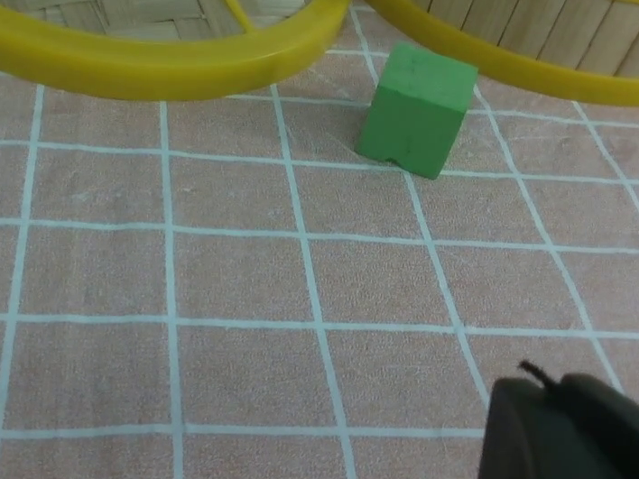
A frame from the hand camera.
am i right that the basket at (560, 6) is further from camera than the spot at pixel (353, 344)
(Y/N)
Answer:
Y
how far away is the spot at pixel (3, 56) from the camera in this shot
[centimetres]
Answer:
31.7
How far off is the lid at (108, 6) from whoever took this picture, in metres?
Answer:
0.352
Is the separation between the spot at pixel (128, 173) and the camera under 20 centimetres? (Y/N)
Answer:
N
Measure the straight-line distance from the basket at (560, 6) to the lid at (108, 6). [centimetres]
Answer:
19.4
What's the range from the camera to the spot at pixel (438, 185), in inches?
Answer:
13.0
